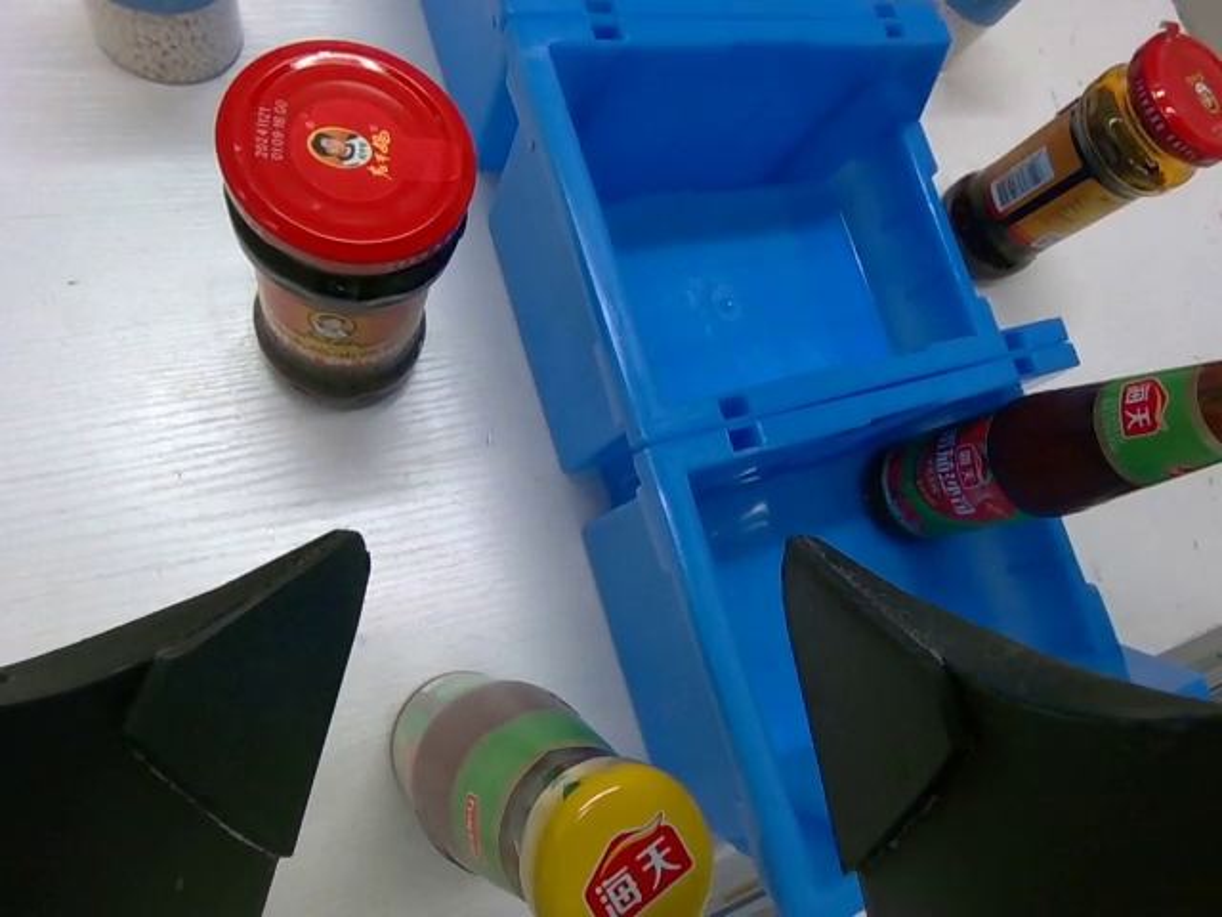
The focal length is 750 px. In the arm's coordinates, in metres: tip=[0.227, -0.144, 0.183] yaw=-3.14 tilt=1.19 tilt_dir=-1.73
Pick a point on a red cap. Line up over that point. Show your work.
Red cap: pixel (346, 151)
Spot straight below the gripper: (431, 613)
Gap right in the picture ≈ -0.051 m
Gap up in the picture ≈ 0.106 m
Picture right, in the arm's axes = (cos(yaw), sin(yaw)) = (cos(-3.14), sin(-3.14)) = (-1.000, -0.002)
Picture up, in the arm's axes = (-sin(yaw), cos(yaw)) = (0.002, -1.000)
Move = gap right * picture right + gap up * picture up = -0.051 * (-1.000, -0.002) + 0.106 * (0.002, -1.000) = (0.051, -0.106) m
New position = tip + move = (0.227, -0.144) + (0.051, -0.106) = (0.278, -0.250) m
Distance to move = sqrt(0.051^2 + (-0.106)^2) = 0.118 m
Lined up before the move (within 0.02 m)? 0.118 >= 0.02, so no
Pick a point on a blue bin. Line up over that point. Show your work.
Blue bin: pixel (684, 554)
Spot straight below the gripper: (431, 613)
Gap right in the picture ≈ 0.057 m
Gap up in the picture ≈ 0.011 m
Picture right, in the arm's axes = (cos(yaw), sin(yaw)) = (cos(-3.14), sin(-3.14)) = (-1.000, -0.002)
Picture up, in the arm's axes = (-sin(yaw), cos(yaw)) = (0.002, -1.000)
Move = gap right * picture right + gap up * picture up = 0.057 * (-1.000, -0.002) + 0.011 * (0.002, -1.000) = (-0.057, -0.011) m
New position = tip + move = (0.227, -0.144) + (-0.057, -0.011) = (0.170, -0.155) m
Distance to move = sqrt((-0.057)^2 + (-0.011)^2) = 0.058 m
Lined up before the move (within 0.02 m)? 0.058 >= 0.02, so no
